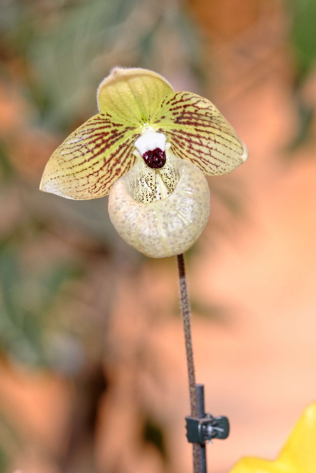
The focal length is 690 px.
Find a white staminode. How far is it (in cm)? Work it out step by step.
Pixel: (150, 142)
Opposite edges: (135, 145), (166, 138)
Span in the image = √((166 - 135)² + (145 - 138)²) = 32 px
Actual span ≈ 1.4 cm
Distance = focal length · actual span / span in the image = 690 · 1.4 / 32 = 30.2 cm
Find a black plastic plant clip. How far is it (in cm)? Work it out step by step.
Pixel: (206, 428)
Opposite edges: (186, 431), (229, 426)
Span in the image = √((229 - 186)² + (431 - 426)²) = 43 px
Actual span ≈ 1.7 cm
Distance = focal length · actual span / span in the image = 690 · 1.7 / 43 = 27.3 cm
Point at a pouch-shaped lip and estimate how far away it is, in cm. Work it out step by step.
Pixel: (162, 215)
Opposite edges: (117, 230), (208, 198)
Span in the image = √((208 - 117)² + (230 - 198)²) = 96 px
Actual span ≈ 3.8 cm
Distance = focal length · actual span / span in the image = 690 · 3.8 / 96 = 27.3 cm
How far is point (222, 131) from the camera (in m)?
0.296
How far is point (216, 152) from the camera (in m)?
0.302
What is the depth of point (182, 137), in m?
0.313
